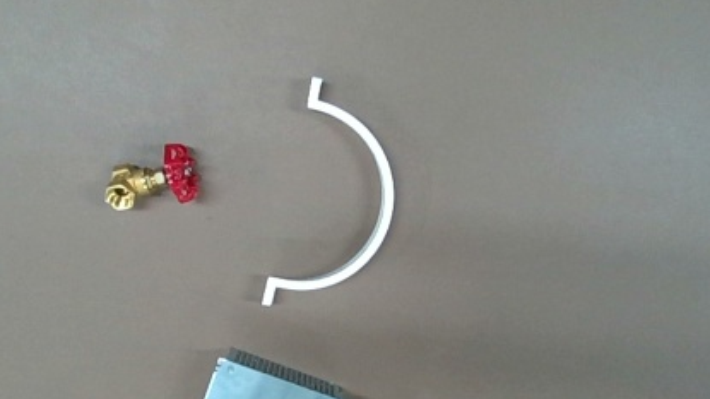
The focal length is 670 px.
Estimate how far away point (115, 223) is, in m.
0.595
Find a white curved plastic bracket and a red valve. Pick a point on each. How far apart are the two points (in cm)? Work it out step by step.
White curved plastic bracket: pixel (358, 262), depth ~ 57.5 cm
Red valve: pixel (178, 165), depth ~ 54.2 cm
Difference in the image plane ~ 17.0 cm
Depth difference = 57.5 - 54.2 = 3.3 cm
Total distance = sqrt(difference in the image plane**2 + depth difference**2) = sqrt(17.0**2 + 3.3**2) = 17.3 cm
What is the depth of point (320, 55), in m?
0.564
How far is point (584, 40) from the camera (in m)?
0.556
